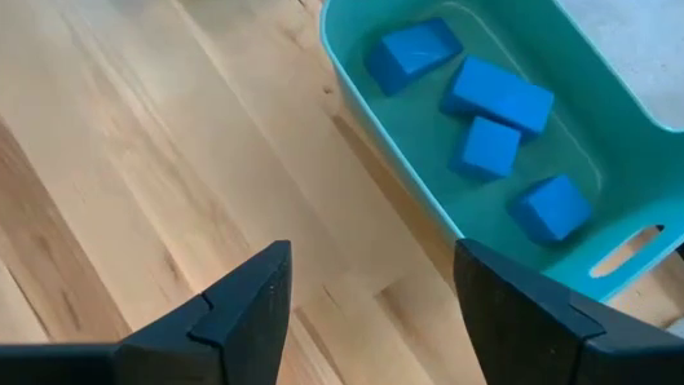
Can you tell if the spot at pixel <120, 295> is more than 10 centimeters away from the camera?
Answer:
Yes.
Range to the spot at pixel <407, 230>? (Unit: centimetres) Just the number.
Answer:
28.1
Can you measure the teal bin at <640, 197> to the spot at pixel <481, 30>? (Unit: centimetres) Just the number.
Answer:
14.9
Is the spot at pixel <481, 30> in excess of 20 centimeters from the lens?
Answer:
Yes.
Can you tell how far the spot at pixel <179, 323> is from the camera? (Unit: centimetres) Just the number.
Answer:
6.4
